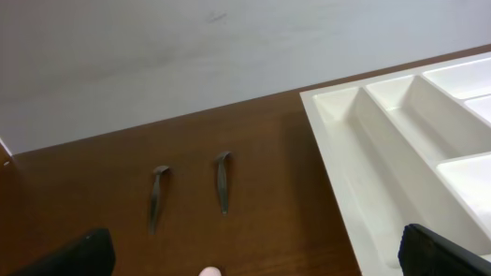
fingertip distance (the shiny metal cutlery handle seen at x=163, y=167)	0.401 m.
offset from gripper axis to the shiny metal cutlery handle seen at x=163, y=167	Left by 0.149 m, down by 0.180 m.
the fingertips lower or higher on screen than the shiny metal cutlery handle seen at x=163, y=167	Lower.
